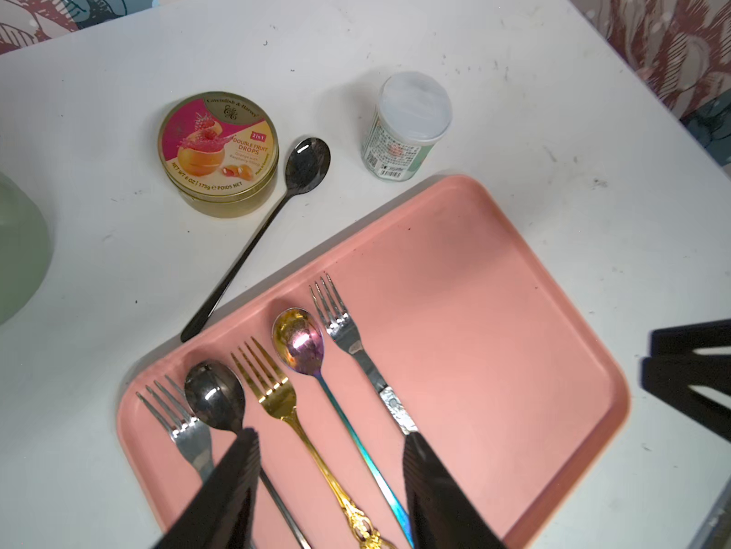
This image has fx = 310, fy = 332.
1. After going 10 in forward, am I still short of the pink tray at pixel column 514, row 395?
no
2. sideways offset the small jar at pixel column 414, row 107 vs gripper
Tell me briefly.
Approximately 2.7 in to the right.
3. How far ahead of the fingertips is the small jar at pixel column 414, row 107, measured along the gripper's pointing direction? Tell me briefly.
9.1 in from the fingertips.
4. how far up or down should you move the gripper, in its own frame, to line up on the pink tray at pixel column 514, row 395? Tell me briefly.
Go 5.3 in down.
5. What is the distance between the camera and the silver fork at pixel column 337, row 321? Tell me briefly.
About 10.7 in.
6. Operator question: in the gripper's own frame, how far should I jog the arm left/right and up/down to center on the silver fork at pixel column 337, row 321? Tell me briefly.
Move 0.1 in to the right and 2.9 in down.
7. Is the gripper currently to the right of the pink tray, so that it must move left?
no
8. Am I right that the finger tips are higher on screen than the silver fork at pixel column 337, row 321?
No.
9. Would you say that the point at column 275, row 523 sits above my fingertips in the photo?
No.
